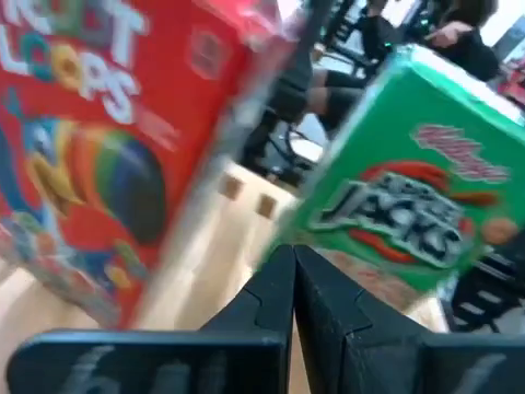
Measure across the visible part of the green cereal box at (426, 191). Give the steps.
Real size ≈ 7.5 cm
Opposite edges: (339, 136), (503, 241)
Apparent size = √((503 − 339)² + (241 − 136)²) = 195 px
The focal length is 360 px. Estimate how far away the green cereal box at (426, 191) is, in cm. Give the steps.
Distance = focal length × real size / apparent size = 360 × 7.5 / 195 = 13.8 cm
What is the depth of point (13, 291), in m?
0.13
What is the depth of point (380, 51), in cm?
158.8
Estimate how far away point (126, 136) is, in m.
0.09
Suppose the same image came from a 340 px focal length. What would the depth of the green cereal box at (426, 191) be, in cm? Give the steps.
Distance = focal length × real size / apparent size = 340 × 7.5 / 195 = 13.1 cm
